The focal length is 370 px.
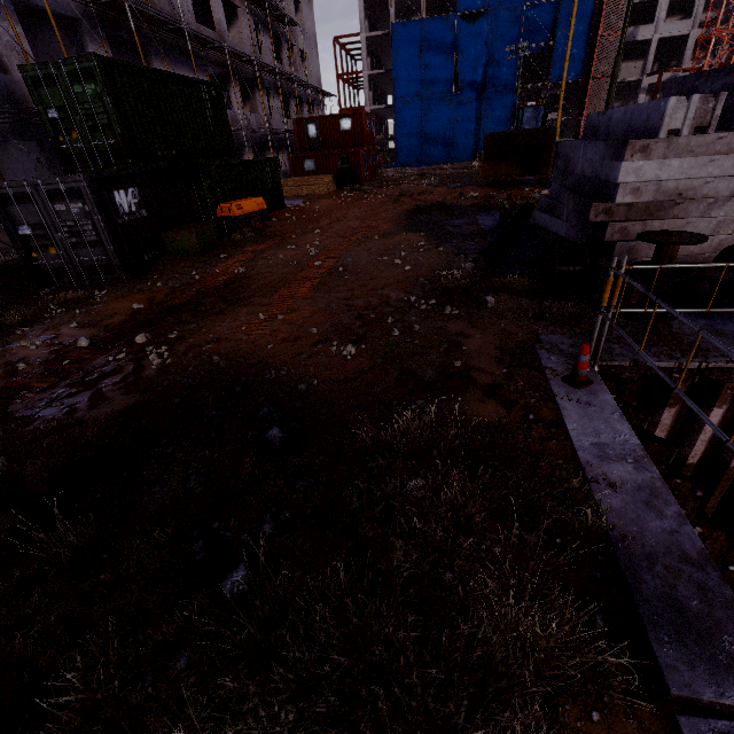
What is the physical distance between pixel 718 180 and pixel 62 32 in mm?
22714

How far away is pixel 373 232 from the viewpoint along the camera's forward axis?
12.9m

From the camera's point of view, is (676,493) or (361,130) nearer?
(676,493)

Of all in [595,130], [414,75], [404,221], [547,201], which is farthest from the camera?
[414,75]

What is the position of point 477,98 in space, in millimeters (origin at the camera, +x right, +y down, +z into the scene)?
(14786, -35931, 49031)

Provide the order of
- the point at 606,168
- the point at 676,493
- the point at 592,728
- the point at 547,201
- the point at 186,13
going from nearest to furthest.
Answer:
the point at 592,728, the point at 676,493, the point at 606,168, the point at 547,201, the point at 186,13

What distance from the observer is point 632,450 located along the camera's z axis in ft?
11.2

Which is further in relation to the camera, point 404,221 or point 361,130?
point 361,130

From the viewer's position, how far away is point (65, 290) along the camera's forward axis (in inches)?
366

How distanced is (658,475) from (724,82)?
8364 mm

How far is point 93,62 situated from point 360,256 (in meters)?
8.31

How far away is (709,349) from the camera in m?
4.80

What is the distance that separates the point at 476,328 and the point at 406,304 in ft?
5.43

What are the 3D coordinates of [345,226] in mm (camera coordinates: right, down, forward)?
(-855, -5658, 14781)

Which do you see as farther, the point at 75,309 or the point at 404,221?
the point at 404,221

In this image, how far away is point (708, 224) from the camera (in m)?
6.12

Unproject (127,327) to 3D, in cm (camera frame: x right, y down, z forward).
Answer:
(-492, -81, 755)

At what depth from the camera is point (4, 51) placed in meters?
11.7

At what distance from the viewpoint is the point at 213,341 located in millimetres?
6262

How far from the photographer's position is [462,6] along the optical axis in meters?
44.8

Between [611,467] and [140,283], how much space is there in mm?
10770

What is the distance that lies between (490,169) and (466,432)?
22.5 metres

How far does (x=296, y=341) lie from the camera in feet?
19.8
